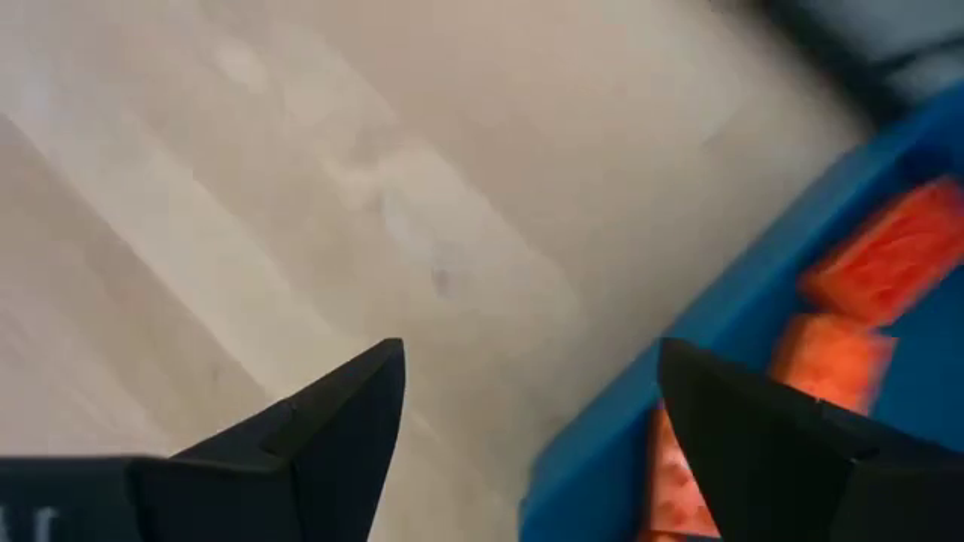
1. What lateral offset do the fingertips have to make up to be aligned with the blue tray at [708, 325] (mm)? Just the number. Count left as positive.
-69
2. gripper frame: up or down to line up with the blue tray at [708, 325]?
down
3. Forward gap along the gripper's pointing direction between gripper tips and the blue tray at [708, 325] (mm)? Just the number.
60
